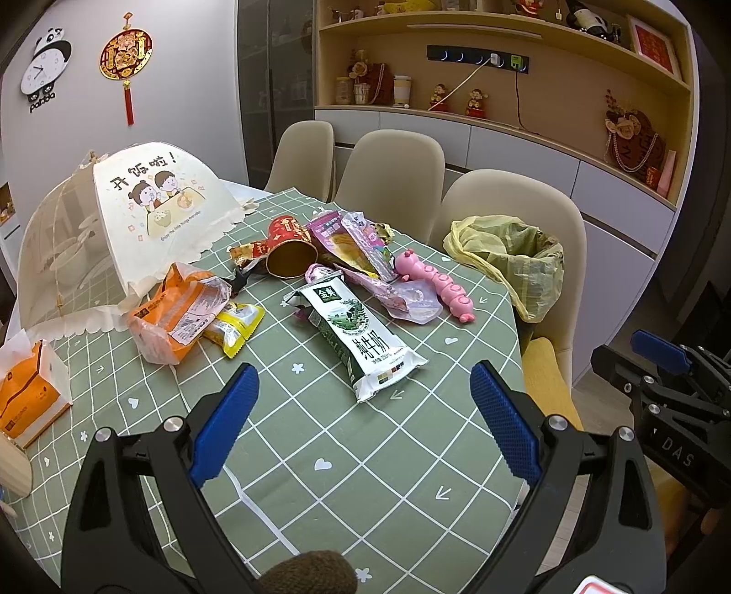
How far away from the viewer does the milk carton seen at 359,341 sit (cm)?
28 cm
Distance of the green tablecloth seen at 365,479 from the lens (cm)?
20 cm
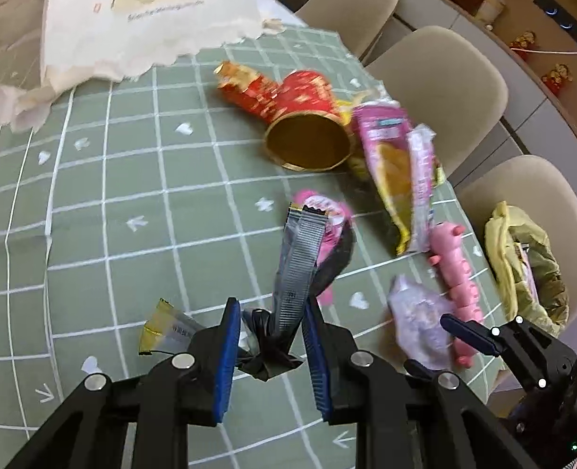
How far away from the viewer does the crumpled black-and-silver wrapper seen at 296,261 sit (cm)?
12 cm
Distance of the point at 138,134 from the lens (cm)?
22 cm
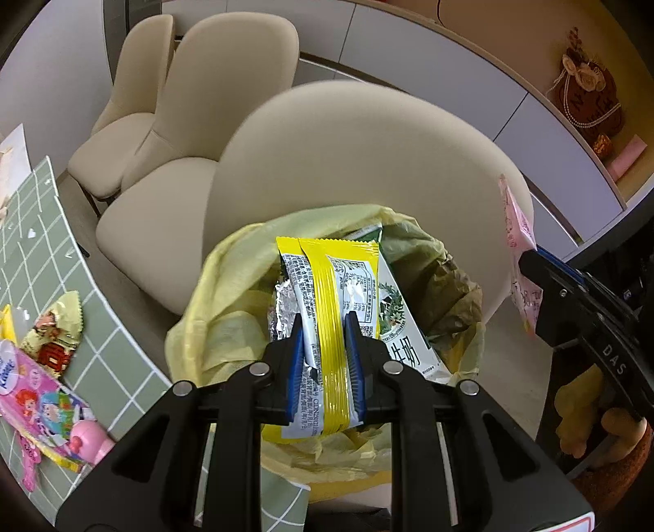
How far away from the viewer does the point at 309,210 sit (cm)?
20 cm
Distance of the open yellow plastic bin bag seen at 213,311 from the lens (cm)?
15 cm
